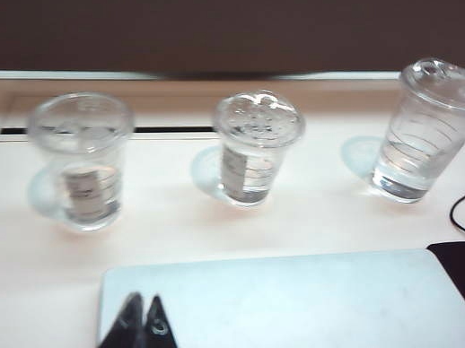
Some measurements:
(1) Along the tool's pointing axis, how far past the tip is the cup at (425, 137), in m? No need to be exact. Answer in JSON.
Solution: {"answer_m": 0.32}
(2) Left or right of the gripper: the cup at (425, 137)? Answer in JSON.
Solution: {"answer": "right"}
